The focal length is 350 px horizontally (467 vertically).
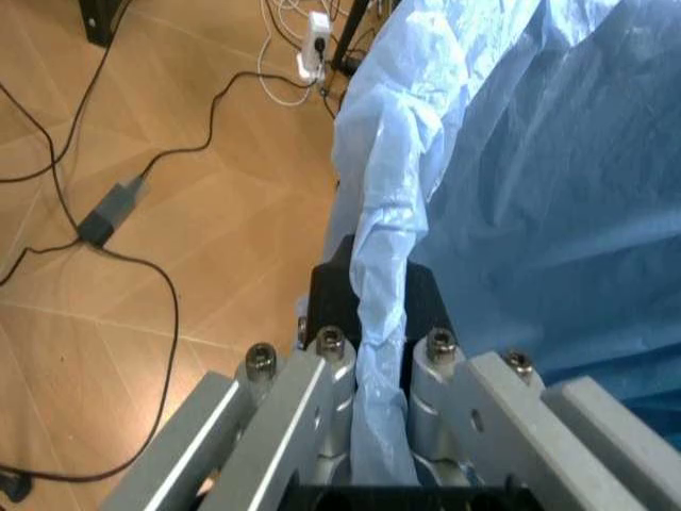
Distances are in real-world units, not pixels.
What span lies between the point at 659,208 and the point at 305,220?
922mm

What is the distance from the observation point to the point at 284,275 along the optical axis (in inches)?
37.88

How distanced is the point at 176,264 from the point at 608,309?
2.912ft

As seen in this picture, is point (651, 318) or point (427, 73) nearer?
point (427, 73)

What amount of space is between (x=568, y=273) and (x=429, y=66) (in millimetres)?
145

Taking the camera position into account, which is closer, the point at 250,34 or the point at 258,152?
the point at 258,152

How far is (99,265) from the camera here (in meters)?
0.814

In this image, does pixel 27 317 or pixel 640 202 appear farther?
pixel 27 317

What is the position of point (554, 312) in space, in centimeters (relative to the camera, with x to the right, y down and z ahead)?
(12.6, 2.4, 20.3)

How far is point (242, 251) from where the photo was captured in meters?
0.946

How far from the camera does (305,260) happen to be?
3.286 ft

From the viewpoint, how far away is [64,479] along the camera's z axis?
657 mm

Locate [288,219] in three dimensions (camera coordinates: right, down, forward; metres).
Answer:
(-0.154, -0.084, 1.031)

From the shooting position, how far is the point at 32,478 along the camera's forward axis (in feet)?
2.120

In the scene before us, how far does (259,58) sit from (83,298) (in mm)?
815

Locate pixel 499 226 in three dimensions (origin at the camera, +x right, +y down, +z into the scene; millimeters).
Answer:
(88, -13, 190)

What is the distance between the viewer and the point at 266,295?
925mm

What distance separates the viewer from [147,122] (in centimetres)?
99.3

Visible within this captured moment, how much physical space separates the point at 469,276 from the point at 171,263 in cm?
83.5

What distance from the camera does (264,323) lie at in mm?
896

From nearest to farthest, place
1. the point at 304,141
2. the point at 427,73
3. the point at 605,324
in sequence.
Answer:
the point at 427,73
the point at 605,324
the point at 304,141

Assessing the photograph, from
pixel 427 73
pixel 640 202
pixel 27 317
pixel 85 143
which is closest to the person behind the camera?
pixel 427 73

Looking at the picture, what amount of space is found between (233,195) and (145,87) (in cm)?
37.8
